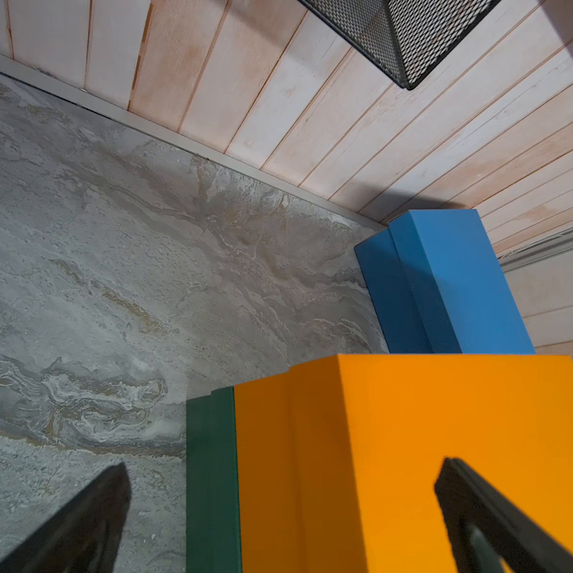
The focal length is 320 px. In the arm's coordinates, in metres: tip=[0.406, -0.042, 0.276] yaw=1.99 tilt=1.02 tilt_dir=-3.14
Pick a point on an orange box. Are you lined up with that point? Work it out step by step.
Orange box: pixel (348, 428)
Going straight down, the gripper lands at: (130, 456)
Gap right in the image ≈ 0.050 m
Gap up in the image ≈ 0.013 m
Image right, in the arm's axes = (cos(yaw), sin(yaw)) = (cos(1.99), sin(1.99)) = (-0.407, 0.913)
Image up, in the arm's axes = (-sin(yaw), cos(yaw)) = (-0.913, -0.407)
Move = gap right × image right + gap up × image up = 0.050 × (-0.407, 0.913) + 0.013 × (-0.913, -0.407) = (-0.032, 0.040) m
Goal = tip + move = (0.406, -0.042) + (-0.032, 0.040) = (0.374, -0.002) m
Length of the move = √((-0.032)² + 0.040²) = 0.051 m
Lined up (within 0.02 m)? 0.051 ≥ 0.02, so no
